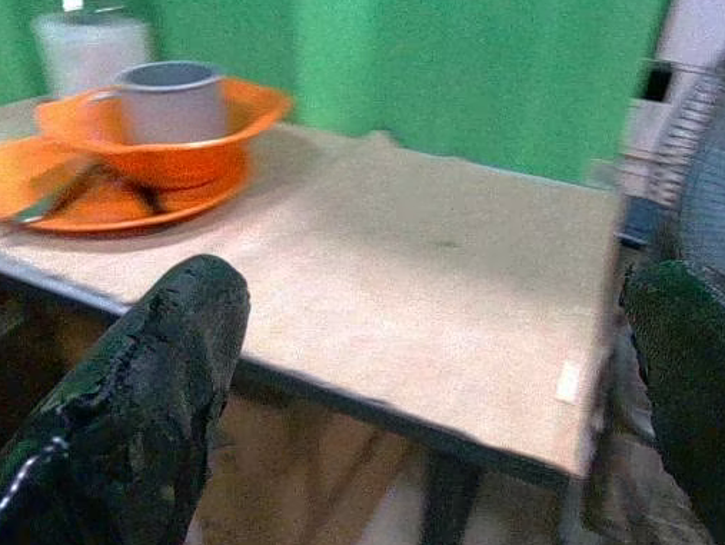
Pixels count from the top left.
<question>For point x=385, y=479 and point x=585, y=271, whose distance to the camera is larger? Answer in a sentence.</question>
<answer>Point x=385, y=479 sits farther back.</answer>
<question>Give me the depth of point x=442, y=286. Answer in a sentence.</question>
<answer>That's 38.8 cm.</answer>
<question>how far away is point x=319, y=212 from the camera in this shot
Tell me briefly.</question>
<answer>About 46.6 cm from the camera.</answer>
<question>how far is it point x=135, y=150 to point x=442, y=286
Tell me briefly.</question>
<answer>approx 23.3 cm</answer>
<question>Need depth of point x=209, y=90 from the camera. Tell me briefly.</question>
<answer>45.9 cm or so.</answer>
